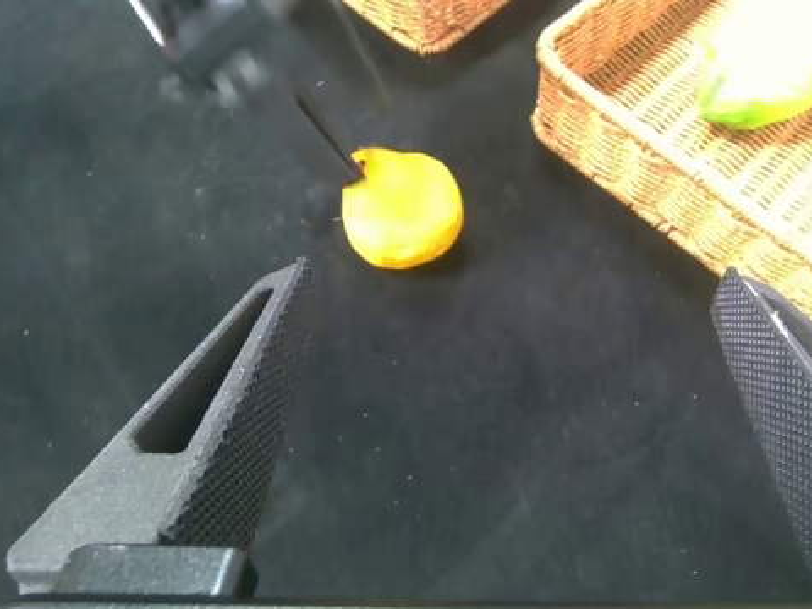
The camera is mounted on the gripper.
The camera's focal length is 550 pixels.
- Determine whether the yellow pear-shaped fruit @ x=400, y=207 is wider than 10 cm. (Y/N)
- N
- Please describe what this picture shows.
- The picture shows a dark surface seen between two textured gripper fingers, with a rounded yellow object resting on it, woven baskets near the top and right, one of which holds a pale object with a green edge, and a blurry dark item at the upper left.
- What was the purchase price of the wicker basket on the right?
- The photo does not show the price of the basket, so it cannot be determined.
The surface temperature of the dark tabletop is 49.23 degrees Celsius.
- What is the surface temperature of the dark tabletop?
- 49.23 degrees Celsius.
